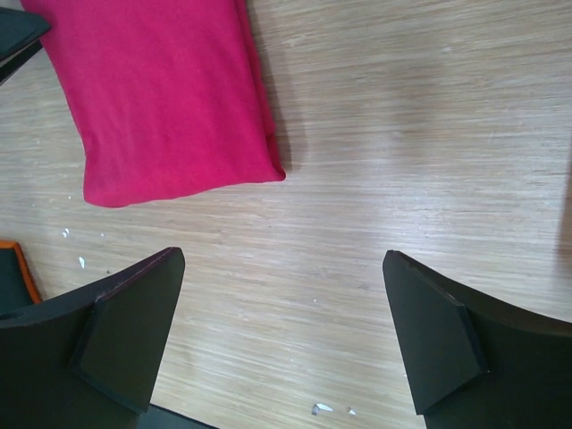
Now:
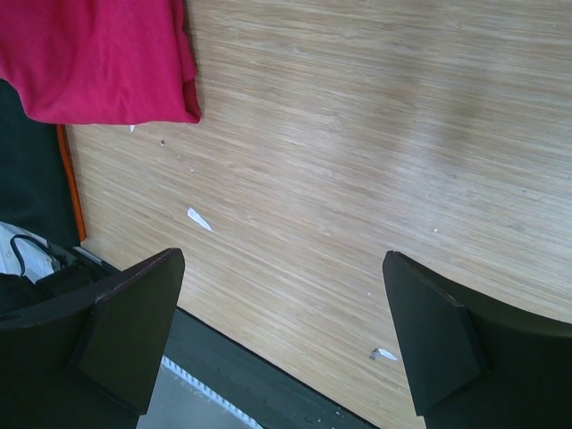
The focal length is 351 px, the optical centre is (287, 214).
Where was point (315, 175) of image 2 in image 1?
[221, 276]
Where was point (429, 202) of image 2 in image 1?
[302, 281]
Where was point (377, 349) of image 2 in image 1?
[316, 405]
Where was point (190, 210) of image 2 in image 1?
hidden
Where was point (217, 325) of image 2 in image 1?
[193, 415]
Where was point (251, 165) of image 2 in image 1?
hidden
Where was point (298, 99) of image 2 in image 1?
[191, 224]
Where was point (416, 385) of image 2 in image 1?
on the gripper
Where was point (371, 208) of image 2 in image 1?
[267, 293]
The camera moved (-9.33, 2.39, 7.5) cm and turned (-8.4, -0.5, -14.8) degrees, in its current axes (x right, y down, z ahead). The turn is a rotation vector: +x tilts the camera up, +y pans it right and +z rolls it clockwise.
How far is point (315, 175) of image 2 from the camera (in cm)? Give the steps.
Match in image 1: (221, 276)
Lens distortion: small
With the camera's turn undone = (221, 276) rotated by (8.4, 0.5, 14.8) degrees = (218, 206)
Disparity in x = 218 − 315 = -97 px
Pixels from centre = 218 − 287 = -69 px
Depth = (focal length × move right − pixels from centre × move ahead) / disparity = (351 × (-9.33) − (-69) × 7.5) / (-97) = (-3274.83 − (-517.5)) / (-97) = -2757.33 / (-97) = 28.4 cm
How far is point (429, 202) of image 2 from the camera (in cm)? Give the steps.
Match in image 1: (302, 281)
Lens distortion: small
With the camera's turn undone = (302, 281) rotated by (8.4, 0.5, 14.8) degrees = (294, 231)
Disparity in x = 294 − 429 = -135 px
Pixels from centre = 294 − 287 = 7 px
Depth = (focal length × move right − pixels from centre × move ahead) / disparity = (351 × (-9.33) − 7 × 7.5) / (-135) = (-3274.83 − 52.5) / (-135) = -3327.33 / (-135) = 24.6 cm
